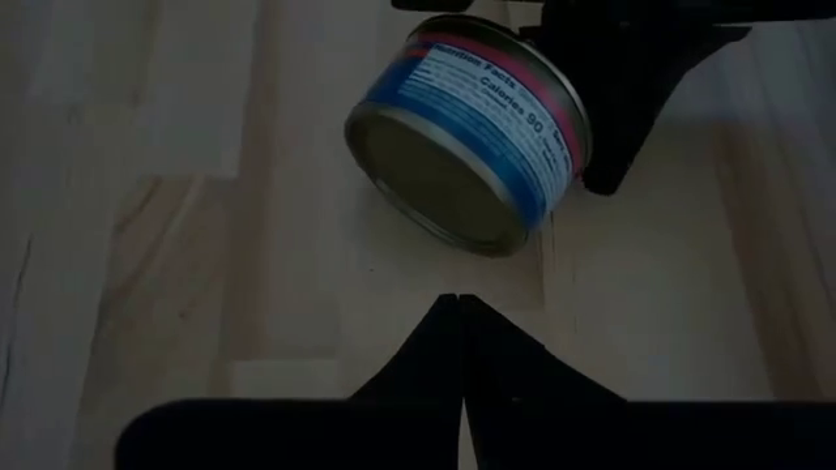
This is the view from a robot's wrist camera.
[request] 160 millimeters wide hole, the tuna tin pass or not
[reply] yep
